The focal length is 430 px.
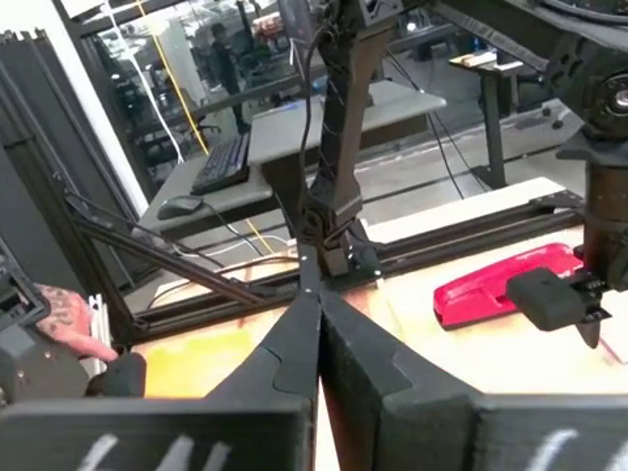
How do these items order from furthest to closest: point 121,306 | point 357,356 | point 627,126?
point 121,306 > point 627,126 > point 357,356

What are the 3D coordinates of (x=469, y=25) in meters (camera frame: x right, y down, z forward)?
(0.135, -0.184, 0.380)

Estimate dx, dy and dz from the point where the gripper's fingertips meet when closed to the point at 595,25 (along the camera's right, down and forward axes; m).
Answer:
(0.212, -0.178, 0.228)

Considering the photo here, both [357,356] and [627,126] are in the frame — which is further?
[627,126]

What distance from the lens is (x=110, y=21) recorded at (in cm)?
315.5

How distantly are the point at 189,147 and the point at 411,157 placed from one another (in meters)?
1.867

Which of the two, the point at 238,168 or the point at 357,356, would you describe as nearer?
the point at 357,356

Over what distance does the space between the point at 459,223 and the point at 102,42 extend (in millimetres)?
3486

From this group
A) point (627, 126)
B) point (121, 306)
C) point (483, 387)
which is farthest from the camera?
point (121, 306)

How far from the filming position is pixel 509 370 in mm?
449

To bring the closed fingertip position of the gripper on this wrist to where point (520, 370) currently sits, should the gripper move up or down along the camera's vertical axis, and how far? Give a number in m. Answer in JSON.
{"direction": "down", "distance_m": 0.119}

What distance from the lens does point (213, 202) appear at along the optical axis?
1.001 meters

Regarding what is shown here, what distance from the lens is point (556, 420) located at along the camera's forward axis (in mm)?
36

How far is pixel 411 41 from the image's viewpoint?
10.860ft

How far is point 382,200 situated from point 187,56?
6.396 feet

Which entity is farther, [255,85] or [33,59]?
[255,85]

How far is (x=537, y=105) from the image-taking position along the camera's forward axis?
3.549 m

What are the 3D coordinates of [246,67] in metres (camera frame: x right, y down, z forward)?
(-0.553, -1.370, 3.415)

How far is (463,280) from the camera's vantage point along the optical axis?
1.711 ft

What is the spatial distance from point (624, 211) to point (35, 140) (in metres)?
0.652

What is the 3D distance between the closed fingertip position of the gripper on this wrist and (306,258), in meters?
0.586

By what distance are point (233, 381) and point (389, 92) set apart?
1191 millimetres

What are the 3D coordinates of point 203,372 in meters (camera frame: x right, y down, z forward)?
(-0.151, 0.186, 0.568)

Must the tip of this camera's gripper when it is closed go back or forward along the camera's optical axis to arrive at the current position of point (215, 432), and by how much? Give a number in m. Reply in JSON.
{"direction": "back", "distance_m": 0.075}

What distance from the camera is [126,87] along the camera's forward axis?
10.978 ft

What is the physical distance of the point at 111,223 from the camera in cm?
60.1

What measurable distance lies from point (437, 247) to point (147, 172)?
332.8cm
